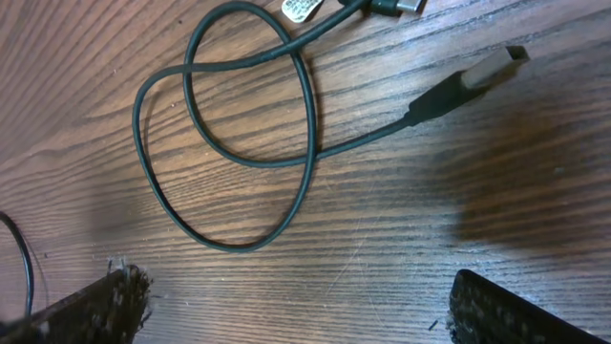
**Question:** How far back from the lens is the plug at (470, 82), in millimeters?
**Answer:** 95 millimeters

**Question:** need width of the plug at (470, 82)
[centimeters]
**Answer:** 1.0 centimeters

